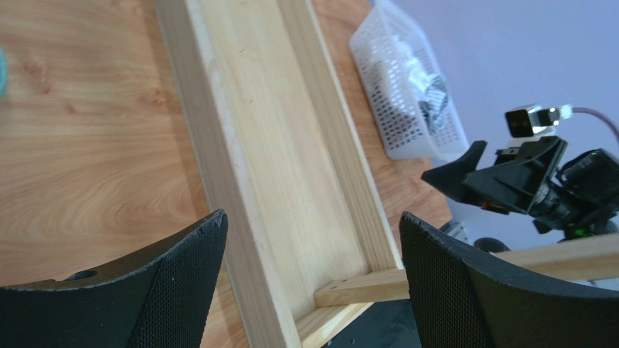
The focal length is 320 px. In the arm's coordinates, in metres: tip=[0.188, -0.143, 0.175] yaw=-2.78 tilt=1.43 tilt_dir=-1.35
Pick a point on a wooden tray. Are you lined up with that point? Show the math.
Wooden tray: pixel (282, 163)
Going straight down, the gripper lands at: (164, 268)
Offset right in the picture ~ 0.114 m
Offset up in the picture ~ 0.149 m
Picture right, in the arm's axes = (cos(yaw), sin(yaw)) = (cos(-2.78), sin(-2.78)) = (-0.935, -0.354)
Picture up, in the arm's axes = (-sin(yaw), cos(yaw)) = (0.354, -0.935)
Move = offset right * picture right + offset up * picture up = 0.114 * (-0.935, -0.354) + 0.149 * (0.354, -0.935) = (-0.054, -0.180) m
Target = tip + move = (0.188, -0.143) + (-0.054, -0.180) = (0.134, -0.323) m
Length of the move = sqrt((-0.054)**2 + (-0.180)**2) = 0.188 m
Lined up (within 0.02 m)? 0.188 >= 0.02, so no
